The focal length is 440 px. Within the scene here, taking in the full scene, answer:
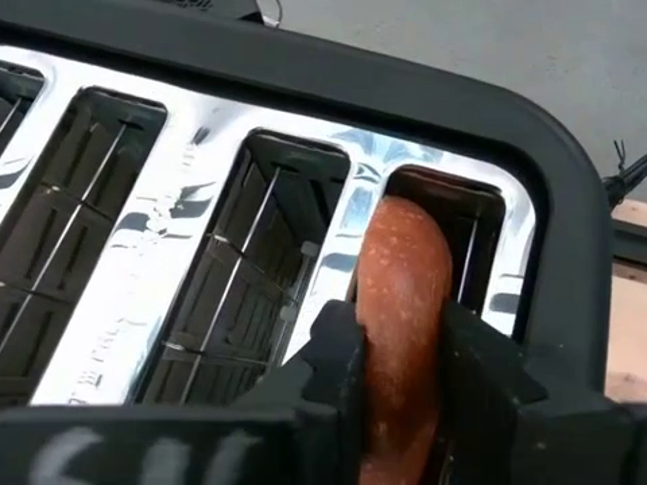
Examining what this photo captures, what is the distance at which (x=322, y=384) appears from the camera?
0.219 ft

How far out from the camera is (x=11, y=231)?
134mm

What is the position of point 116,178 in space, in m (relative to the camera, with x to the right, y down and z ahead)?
(-0.070, -0.022, 0.156)

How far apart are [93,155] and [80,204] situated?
0.055 ft

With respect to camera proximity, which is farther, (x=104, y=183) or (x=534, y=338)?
(x=104, y=183)

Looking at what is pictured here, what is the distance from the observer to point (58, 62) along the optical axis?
149 millimetres

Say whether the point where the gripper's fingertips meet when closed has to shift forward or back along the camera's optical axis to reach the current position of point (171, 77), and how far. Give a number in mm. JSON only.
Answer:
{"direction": "forward", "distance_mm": 33}

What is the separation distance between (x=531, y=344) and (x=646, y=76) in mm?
1403

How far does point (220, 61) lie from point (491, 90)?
3.13 inches

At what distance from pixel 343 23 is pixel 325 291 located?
54.25 inches

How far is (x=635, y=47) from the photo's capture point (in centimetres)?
115.1

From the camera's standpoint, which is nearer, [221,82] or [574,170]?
[574,170]

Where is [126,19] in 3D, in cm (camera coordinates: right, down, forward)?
(-6.4, -7.3, 15.0)

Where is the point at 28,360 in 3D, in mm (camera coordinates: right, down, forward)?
(-89, 36, 140)

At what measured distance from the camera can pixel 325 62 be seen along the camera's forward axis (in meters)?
0.13

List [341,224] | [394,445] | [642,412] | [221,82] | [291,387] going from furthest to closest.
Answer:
1. [221,82]
2. [341,224]
3. [394,445]
4. [291,387]
5. [642,412]

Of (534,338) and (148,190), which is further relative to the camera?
(148,190)

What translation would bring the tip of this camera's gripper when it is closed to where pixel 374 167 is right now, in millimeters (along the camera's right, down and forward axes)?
(-6, -39, 9)

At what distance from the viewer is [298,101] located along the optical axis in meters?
0.13

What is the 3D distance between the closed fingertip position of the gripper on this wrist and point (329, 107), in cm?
6.3

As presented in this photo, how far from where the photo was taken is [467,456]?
8.3 cm

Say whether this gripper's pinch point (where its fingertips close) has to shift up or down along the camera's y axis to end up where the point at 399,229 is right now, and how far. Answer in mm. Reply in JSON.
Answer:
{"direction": "up", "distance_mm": 23}

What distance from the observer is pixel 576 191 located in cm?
10.3

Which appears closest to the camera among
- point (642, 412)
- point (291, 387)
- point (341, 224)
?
point (642, 412)

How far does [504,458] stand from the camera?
66mm

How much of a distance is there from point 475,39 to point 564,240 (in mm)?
1329

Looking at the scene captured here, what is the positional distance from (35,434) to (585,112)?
1349 mm
